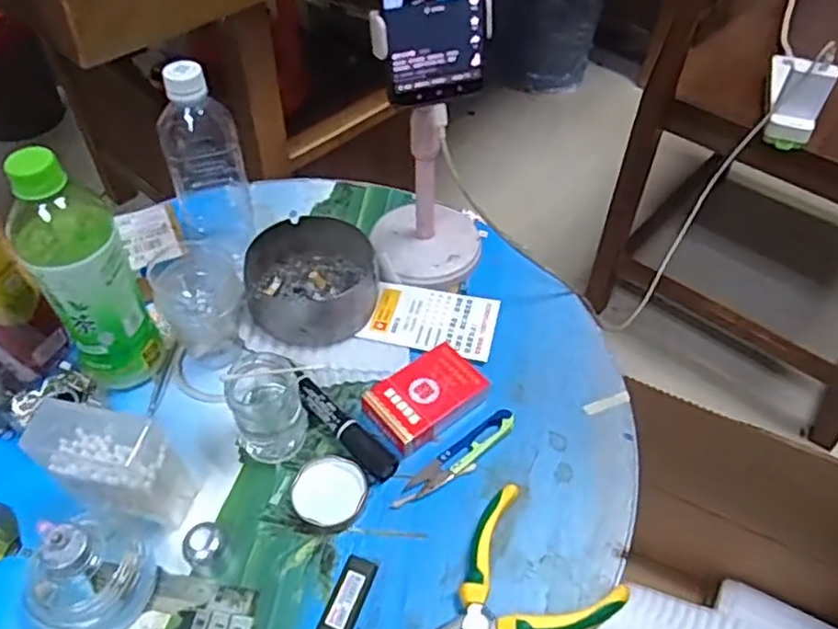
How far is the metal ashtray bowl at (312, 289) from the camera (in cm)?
59.4
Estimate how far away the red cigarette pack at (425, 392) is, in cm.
52.9
